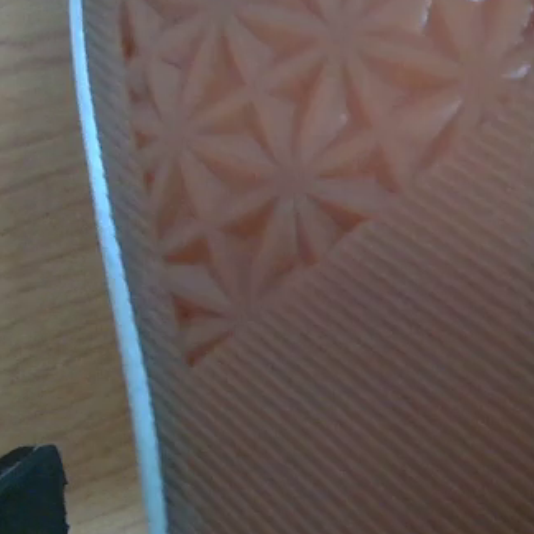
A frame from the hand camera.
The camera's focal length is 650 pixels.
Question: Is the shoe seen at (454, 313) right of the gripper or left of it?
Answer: right

